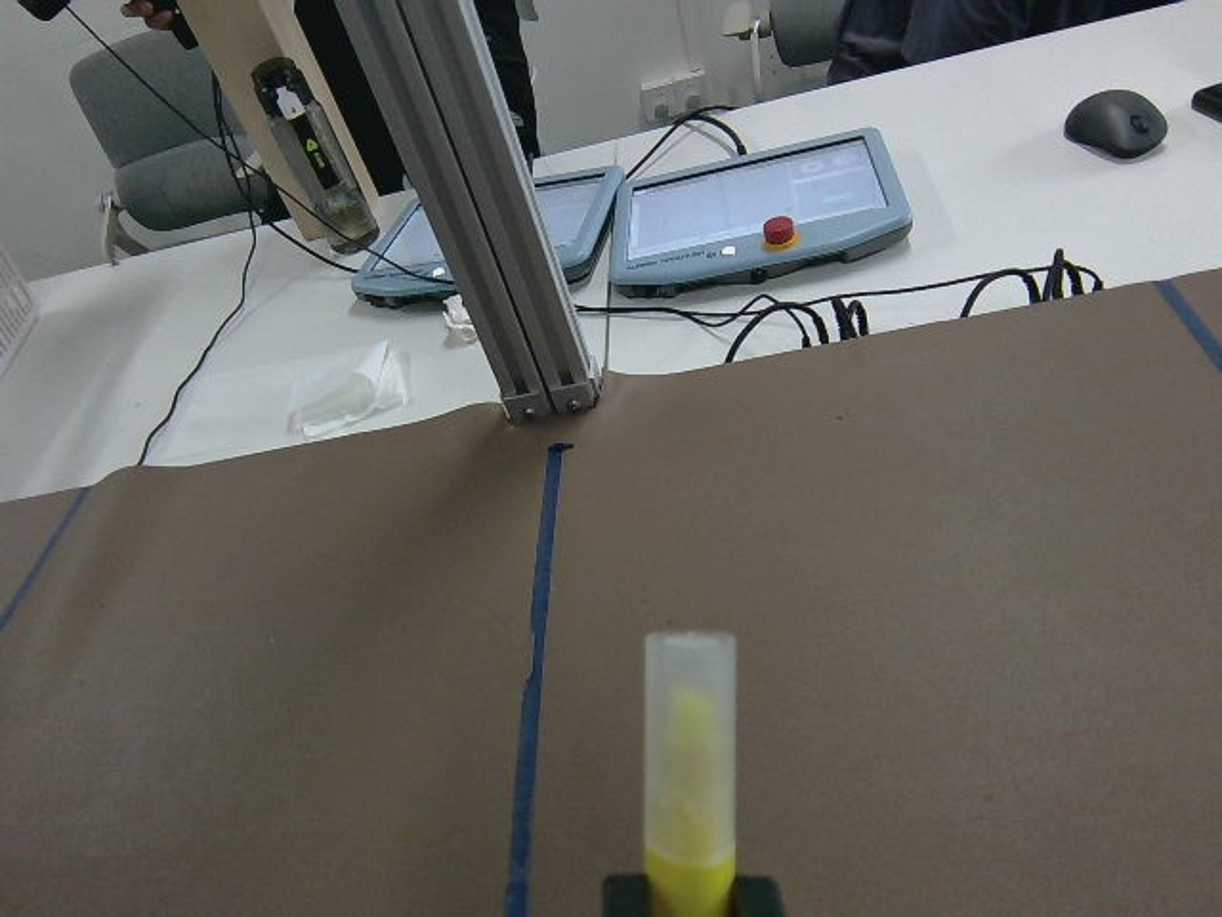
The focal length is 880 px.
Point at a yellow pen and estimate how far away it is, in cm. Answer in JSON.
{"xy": [690, 667], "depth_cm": 14.4}
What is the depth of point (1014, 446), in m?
0.499
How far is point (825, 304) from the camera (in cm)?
81.1
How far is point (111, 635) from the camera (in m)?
0.575
